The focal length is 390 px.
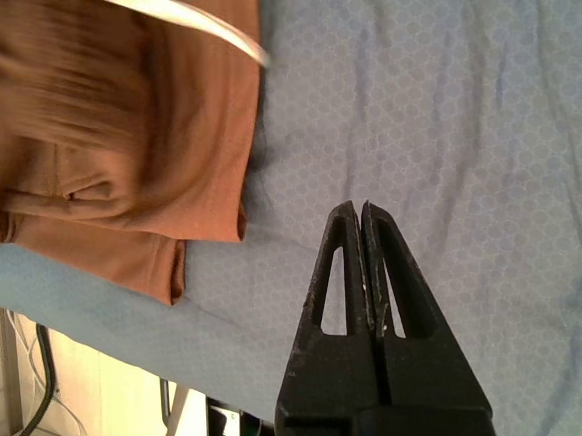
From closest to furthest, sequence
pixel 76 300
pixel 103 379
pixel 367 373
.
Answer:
pixel 367 373, pixel 76 300, pixel 103 379

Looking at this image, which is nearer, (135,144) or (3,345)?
(135,144)

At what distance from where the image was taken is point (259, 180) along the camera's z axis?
0.790ft

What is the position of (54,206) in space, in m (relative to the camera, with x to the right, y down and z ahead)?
(-0.168, -0.008, 0.292)

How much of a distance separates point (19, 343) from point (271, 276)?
163.2 cm

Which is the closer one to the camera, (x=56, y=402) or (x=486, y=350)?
(x=486, y=350)

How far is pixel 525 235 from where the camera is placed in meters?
0.181

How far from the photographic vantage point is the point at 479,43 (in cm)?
17.6

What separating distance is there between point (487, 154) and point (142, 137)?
7.95 inches

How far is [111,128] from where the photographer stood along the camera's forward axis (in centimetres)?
24.3

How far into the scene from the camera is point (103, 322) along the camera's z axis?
33.8 centimetres

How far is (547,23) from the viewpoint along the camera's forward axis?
0.162 meters

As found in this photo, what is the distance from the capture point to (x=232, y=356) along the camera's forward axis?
282 millimetres

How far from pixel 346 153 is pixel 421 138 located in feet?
0.136

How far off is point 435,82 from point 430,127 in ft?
0.072

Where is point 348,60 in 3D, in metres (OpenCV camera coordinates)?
(0.031, -0.084, 0.205)

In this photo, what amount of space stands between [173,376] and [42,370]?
142.5 cm

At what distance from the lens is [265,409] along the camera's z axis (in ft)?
0.927

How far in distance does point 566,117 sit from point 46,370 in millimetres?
1698

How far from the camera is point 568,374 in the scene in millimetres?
184

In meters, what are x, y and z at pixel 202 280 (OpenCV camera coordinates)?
(-0.061, 0.044, 0.278)

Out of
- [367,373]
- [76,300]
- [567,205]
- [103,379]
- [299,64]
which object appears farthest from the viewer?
[103,379]

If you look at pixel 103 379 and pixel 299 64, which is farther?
pixel 103 379
